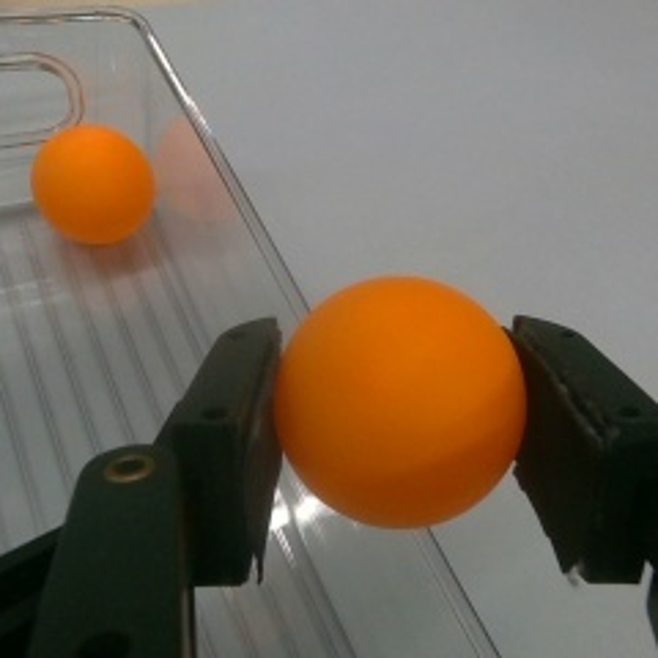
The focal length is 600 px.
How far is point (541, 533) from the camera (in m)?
0.202
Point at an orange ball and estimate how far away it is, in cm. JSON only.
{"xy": [398, 393], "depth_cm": 6.9}
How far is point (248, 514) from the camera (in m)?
0.073
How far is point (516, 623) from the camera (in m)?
0.184
